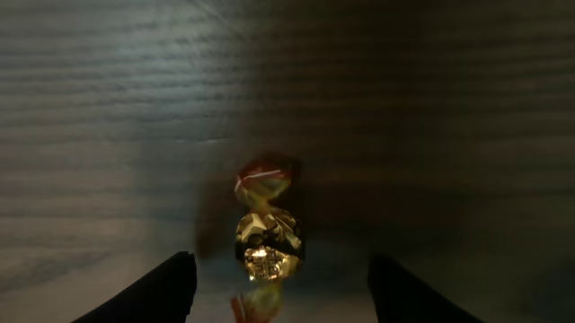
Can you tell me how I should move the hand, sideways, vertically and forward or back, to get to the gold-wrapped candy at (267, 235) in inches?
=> Estimate: 0.2 inches left, 0.5 inches up and 0.2 inches back.
